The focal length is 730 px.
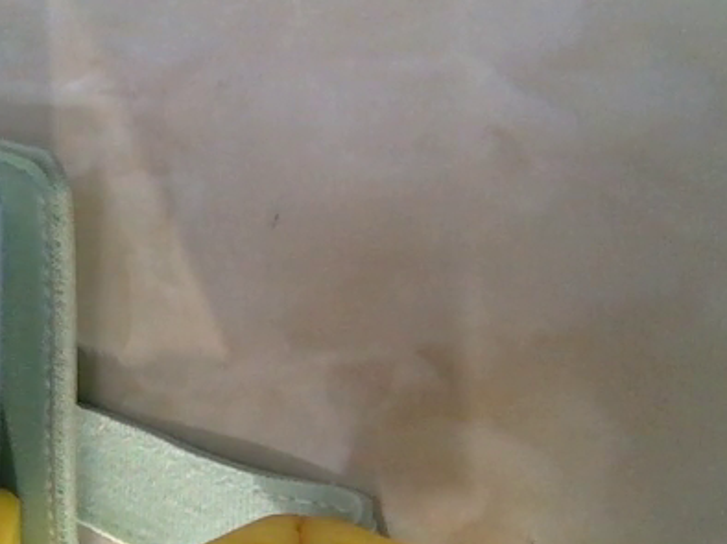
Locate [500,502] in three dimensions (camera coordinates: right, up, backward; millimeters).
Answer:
(16, -27, -85)

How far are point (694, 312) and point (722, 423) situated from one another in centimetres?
1.1

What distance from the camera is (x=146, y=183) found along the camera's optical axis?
102mm

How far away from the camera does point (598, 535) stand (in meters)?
0.081

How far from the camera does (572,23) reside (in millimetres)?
74

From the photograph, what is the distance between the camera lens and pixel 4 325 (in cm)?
10.6

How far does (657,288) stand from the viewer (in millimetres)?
74

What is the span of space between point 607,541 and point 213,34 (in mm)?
77

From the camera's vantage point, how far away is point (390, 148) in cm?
8.5

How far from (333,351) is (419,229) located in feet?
0.065

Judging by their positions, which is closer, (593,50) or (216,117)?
(593,50)

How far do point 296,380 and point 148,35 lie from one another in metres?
0.051

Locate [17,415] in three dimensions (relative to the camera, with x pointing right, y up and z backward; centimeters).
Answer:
(-5.4, -2.2, -10.8)

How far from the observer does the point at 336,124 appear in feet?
0.286

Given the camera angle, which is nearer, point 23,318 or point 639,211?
point 639,211

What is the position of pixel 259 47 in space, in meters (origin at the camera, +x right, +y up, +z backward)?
(-0.013, 0.028, -0.091)

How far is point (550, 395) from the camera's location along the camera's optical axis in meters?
0.081

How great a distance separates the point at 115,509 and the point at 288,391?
0.042 m

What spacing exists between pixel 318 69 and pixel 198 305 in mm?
37

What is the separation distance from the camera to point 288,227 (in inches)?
3.64

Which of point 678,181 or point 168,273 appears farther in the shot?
point 168,273
